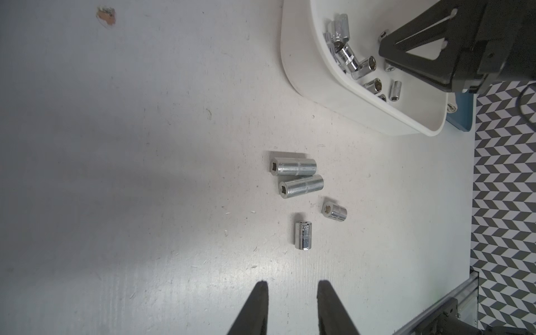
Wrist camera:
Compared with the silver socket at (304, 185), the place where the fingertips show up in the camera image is lower.
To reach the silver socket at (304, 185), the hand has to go right.
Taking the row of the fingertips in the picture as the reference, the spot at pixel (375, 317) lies below it.
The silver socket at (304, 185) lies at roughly 192 mm from the camera.
